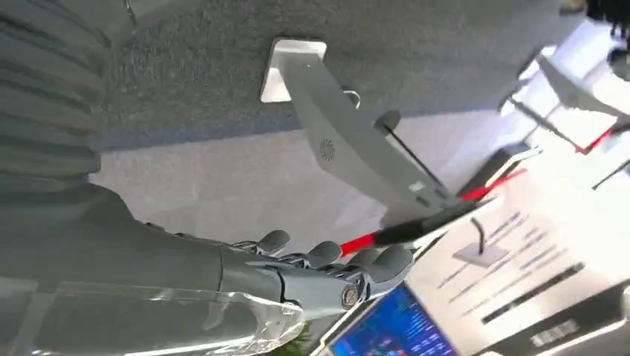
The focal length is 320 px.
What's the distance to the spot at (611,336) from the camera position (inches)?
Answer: about 156.5 inches
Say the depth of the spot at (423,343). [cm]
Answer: about 577.6 centimetres
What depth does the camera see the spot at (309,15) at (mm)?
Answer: about 1397 millimetres
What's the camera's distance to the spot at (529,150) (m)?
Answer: about 4.786 metres
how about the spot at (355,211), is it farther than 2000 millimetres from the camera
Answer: yes
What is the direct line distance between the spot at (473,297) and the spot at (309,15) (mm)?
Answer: about 5307 millimetres
